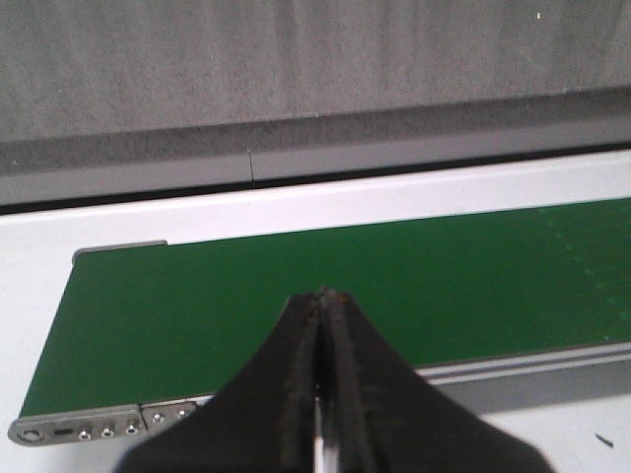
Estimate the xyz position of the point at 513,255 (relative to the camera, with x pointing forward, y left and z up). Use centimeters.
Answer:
(41.7, -16.9, -3.5)

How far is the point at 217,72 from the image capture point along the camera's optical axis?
1.707ft

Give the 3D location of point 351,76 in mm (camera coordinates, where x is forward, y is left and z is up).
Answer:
(541, -39, 155)

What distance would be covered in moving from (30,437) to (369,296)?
0.248 m

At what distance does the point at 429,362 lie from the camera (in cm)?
33.3

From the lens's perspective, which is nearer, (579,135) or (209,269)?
(209,269)

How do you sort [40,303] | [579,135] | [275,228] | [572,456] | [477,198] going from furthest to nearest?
[579,135], [477,198], [275,228], [40,303], [572,456]

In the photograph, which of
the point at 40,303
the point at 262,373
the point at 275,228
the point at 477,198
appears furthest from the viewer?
the point at 477,198

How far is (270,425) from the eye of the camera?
6.5 centimetres

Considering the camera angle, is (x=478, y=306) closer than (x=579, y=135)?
Yes

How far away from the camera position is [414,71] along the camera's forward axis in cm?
54.9

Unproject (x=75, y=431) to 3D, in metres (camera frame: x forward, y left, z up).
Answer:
(0.309, 0.153, -0.137)

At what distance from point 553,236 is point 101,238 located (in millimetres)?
458

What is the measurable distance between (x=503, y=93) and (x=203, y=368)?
46.4cm

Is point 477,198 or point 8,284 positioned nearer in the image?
point 8,284

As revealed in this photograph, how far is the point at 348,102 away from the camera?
0.560 metres

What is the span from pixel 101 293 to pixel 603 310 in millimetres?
390

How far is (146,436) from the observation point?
35.4 cm

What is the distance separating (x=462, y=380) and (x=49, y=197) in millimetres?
505

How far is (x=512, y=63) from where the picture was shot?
1.848ft

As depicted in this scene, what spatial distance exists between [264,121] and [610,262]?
370 mm

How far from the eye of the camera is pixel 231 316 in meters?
0.369

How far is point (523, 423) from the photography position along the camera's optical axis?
37.3 cm
